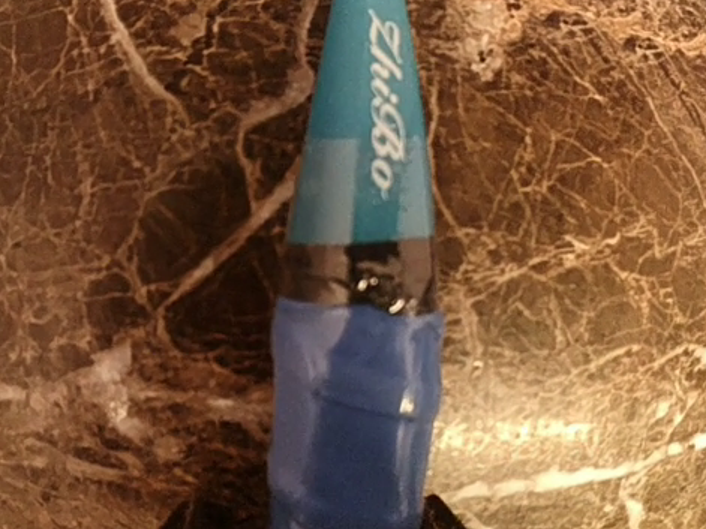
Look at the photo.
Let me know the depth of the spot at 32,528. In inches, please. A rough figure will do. I'd estimate 3 in.
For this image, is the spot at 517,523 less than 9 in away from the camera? Yes.
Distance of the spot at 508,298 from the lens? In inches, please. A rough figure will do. Roughly 4 in.
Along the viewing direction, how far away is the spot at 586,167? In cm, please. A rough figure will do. Roughly 9 cm.
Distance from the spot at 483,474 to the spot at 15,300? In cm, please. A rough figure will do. They're about 10 cm apart.
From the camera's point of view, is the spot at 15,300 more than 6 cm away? Yes.
